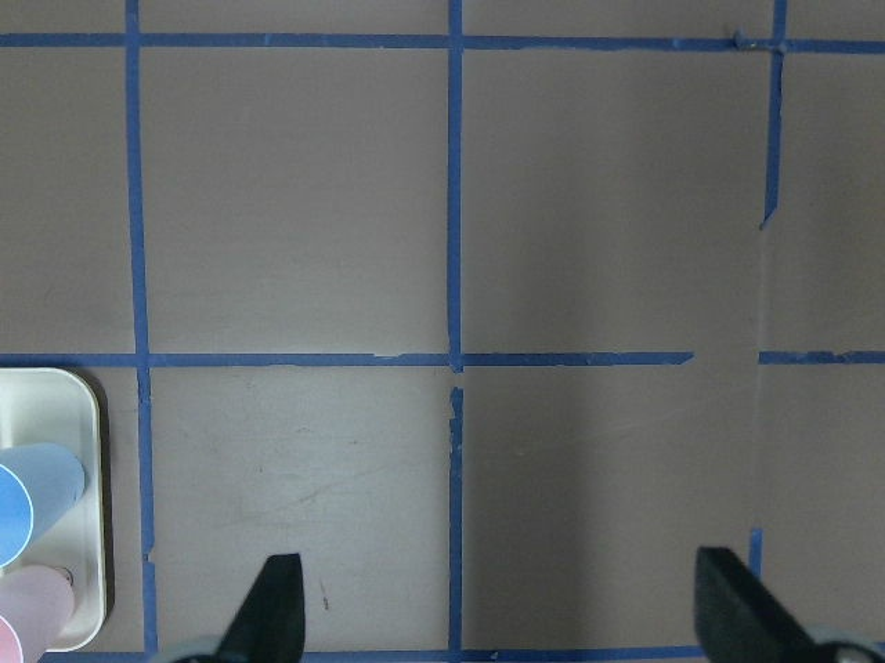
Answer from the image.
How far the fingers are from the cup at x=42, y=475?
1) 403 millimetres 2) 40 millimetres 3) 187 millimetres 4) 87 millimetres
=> 1)
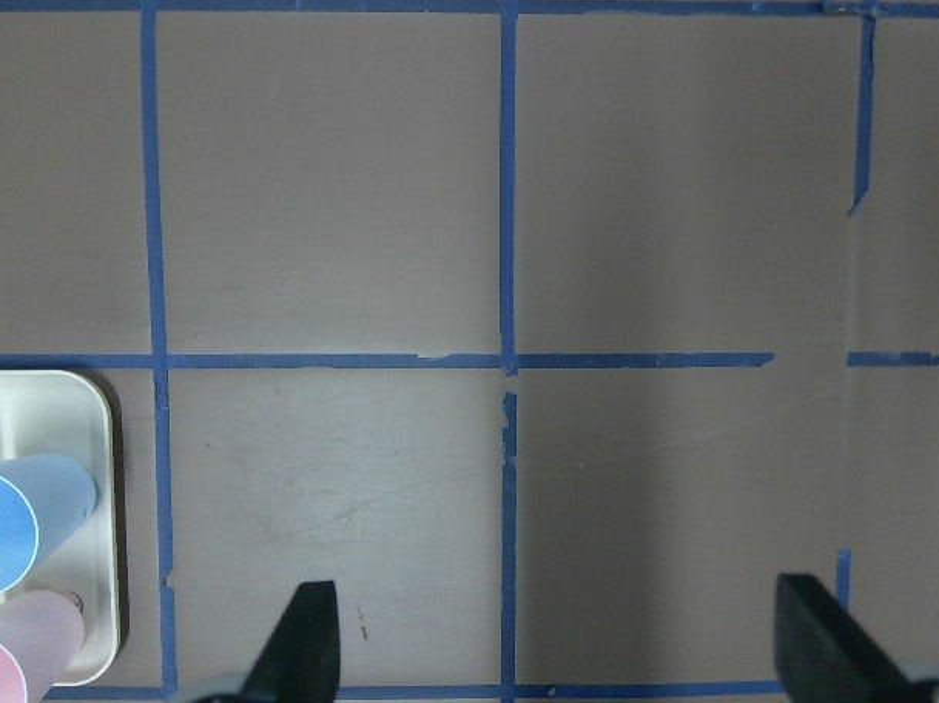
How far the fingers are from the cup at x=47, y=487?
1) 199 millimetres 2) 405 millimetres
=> 2)
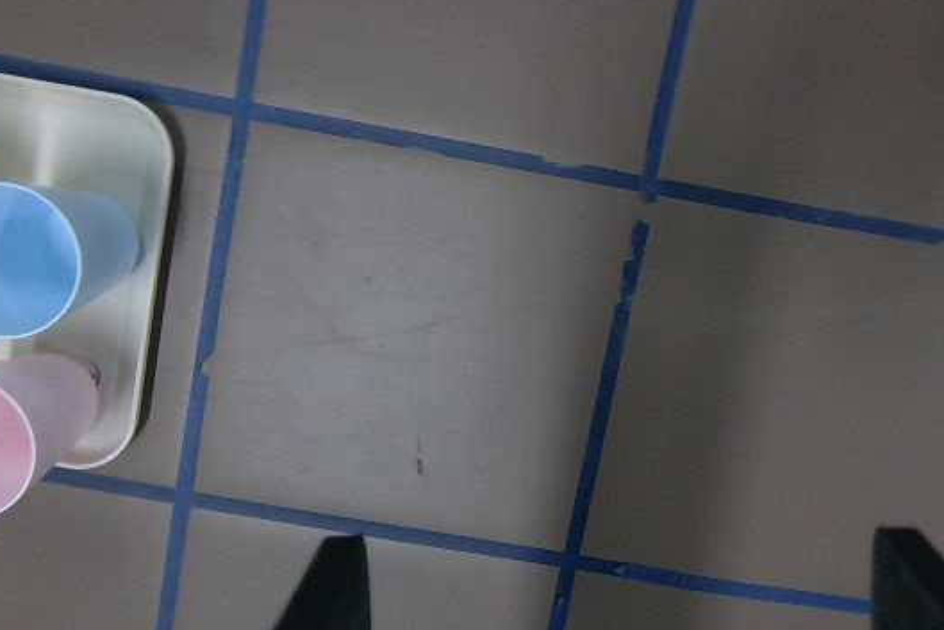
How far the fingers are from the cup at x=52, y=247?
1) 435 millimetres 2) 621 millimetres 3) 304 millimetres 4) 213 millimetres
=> 1)
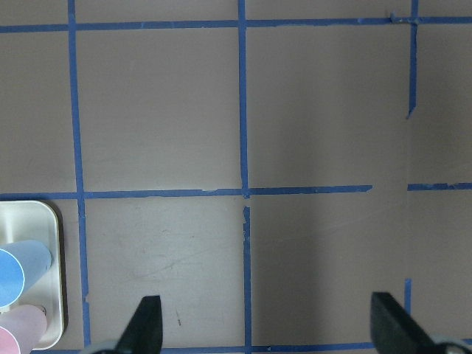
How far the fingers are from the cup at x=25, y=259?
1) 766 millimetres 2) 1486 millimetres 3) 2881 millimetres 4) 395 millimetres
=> 4)
